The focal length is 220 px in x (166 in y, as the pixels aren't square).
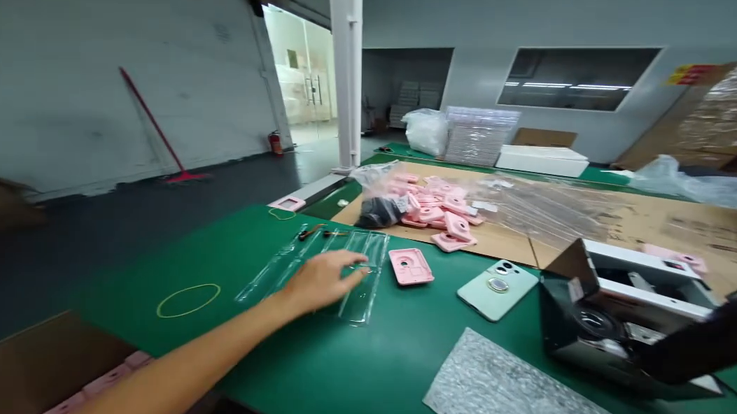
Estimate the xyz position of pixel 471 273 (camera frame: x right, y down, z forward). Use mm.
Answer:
(206, 177, 419)

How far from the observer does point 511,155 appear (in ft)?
3.601

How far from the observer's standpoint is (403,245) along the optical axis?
0.503m

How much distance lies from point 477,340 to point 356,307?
0.190 meters

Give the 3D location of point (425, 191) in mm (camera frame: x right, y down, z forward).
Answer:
(187, -68, 693)

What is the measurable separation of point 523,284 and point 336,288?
0.353 m

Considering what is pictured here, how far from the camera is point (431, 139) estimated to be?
1277 mm

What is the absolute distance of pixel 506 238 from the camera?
1.707 ft

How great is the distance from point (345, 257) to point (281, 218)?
1.168 feet

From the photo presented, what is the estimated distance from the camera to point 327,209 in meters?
0.688

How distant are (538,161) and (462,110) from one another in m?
0.534

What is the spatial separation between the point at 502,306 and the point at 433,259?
15.8 centimetres

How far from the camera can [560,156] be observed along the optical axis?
1.056 meters

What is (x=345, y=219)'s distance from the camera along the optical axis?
24.43 inches

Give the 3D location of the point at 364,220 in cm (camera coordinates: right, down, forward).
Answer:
(-0.9, 4.8, 57.0)

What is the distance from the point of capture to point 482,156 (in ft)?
3.623

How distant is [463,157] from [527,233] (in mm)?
780

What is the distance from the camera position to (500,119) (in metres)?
0.955
